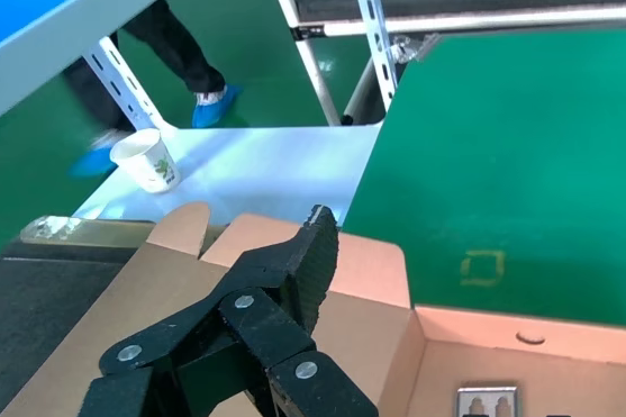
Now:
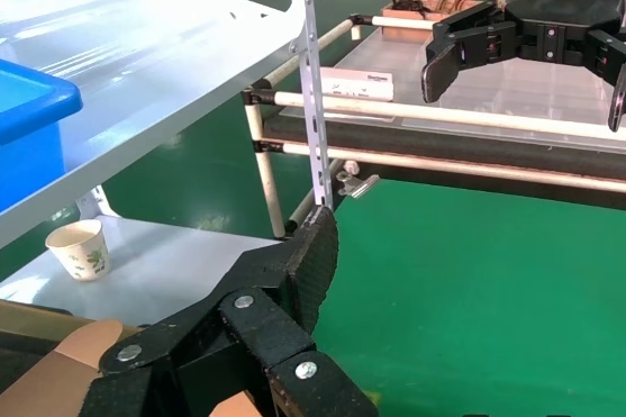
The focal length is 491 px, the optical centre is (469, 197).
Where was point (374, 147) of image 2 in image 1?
[424, 10]
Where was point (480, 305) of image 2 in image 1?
[592, 147]
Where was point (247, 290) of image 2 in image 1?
on the gripper
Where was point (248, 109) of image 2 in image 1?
out of view
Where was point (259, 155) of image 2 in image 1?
[300, 44]
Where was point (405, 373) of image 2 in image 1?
[525, 227]
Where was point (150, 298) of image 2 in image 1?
[226, 200]
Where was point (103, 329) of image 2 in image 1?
[190, 214]
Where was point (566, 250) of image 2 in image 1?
out of view
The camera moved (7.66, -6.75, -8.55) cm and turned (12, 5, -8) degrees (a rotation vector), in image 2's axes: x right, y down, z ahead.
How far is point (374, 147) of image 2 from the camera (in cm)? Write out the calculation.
Same point in image 1: (424, 10)
Lens distortion: small
Corrected for the turn = (424, 10) rotated by (-12, -5, 8) degrees = (402, 112)
Disparity in y = 112 − 147 = -35 px
Pixels from centre = 112 − 197 = -85 px
Depth = (focal length × move down − pixels from centre × move ahead) ÷ disparity = (491 × (-6.75) − (-85) × (-8.55)) ÷ (-35) = (-3314.25 − 726.75) ÷ (-35) = -4041 ÷ (-35) = 115.5 cm
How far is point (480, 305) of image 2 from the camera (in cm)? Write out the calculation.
Same point in image 1: (592, 147)
Lens distortion: small
Corrected for the turn = (592, 147) rotated by (-12, -5, 8) degrees = (546, 264)
Disparity in x = 546 − 480 = 66 px
Pixels from centre = 546 − 469 = 77 px
Depth = (focal length × move right − pixels from centre × move ahead) ÷ disparity = (491 × 7.66 − 77 × (-8.55)) ÷ 66 = (3761.06 − (-658.35)) ÷ 66 = 4419.41 ÷ 66 = 67.0 cm
